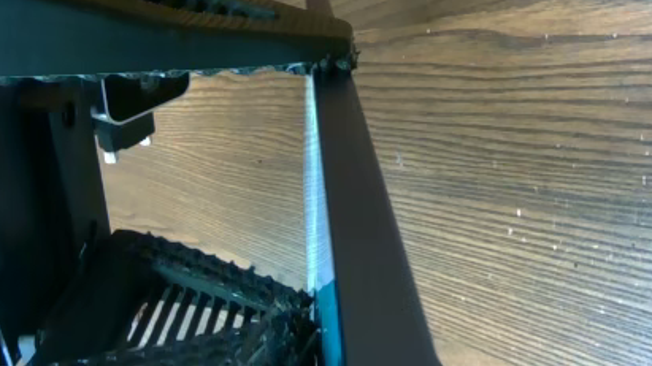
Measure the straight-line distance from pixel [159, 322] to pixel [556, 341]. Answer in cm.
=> 17 centimeters.
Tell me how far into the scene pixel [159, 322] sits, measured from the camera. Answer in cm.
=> 15 centimeters.
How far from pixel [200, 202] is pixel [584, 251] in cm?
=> 35 centimeters.
